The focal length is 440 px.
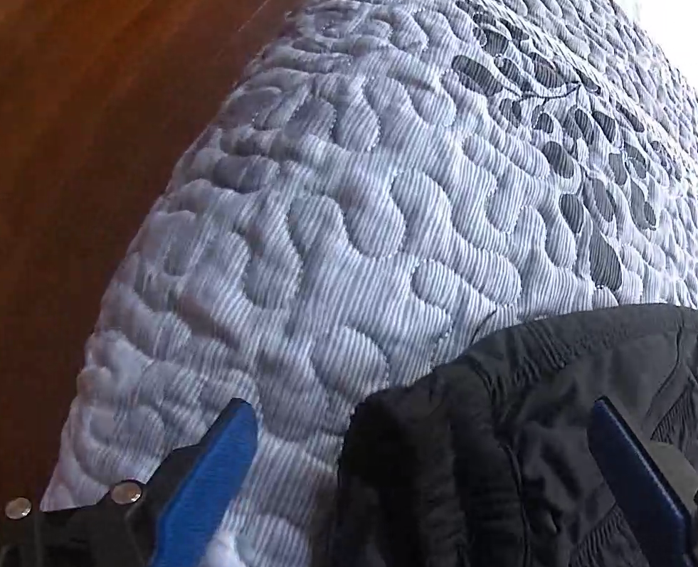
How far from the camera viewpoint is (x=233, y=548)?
10.7 cm

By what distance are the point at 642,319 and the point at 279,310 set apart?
15.2 centimetres

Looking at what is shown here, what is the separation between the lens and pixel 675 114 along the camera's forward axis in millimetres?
246

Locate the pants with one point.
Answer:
(556, 457)

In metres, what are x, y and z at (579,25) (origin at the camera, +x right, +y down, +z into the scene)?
(0.149, -0.177, 0.228)

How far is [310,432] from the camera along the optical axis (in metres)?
0.124

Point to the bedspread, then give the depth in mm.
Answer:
[388, 220], 146 mm

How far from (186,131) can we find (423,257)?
0.589 metres

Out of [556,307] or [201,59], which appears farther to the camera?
[201,59]

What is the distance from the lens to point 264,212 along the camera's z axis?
0.140 metres

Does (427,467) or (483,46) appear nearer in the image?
(427,467)

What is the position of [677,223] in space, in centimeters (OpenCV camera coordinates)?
(19.6, -3.7, 20.9)

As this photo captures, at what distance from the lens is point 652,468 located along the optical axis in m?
0.069

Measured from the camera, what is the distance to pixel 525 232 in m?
0.163

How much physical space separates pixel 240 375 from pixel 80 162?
617mm

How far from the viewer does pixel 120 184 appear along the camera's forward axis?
1.885ft

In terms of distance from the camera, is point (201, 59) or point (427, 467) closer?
point (427, 467)

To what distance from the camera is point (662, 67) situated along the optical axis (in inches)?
10.38

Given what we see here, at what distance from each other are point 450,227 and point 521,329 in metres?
0.045

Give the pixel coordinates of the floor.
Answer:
(32, 77)
